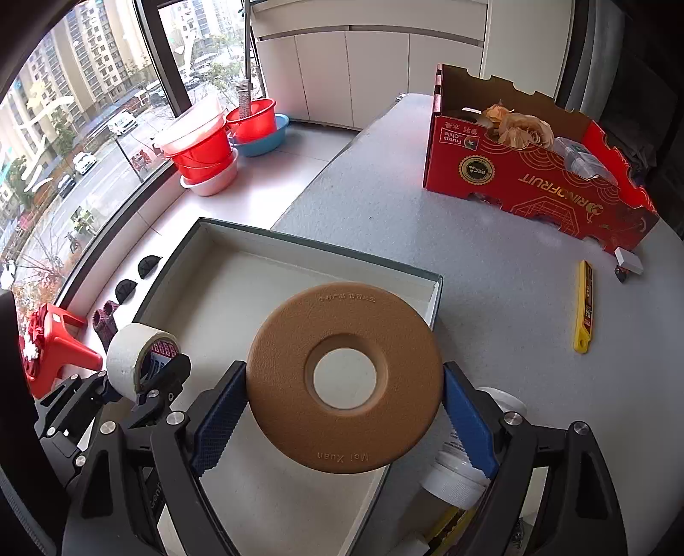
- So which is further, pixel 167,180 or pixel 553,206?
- Pixel 167,180.
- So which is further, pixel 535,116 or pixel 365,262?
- Pixel 535,116.
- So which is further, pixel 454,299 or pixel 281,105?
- Pixel 281,105.
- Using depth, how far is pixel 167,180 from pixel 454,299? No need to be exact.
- 145cm.
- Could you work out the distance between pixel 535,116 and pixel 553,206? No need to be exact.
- 23cm.
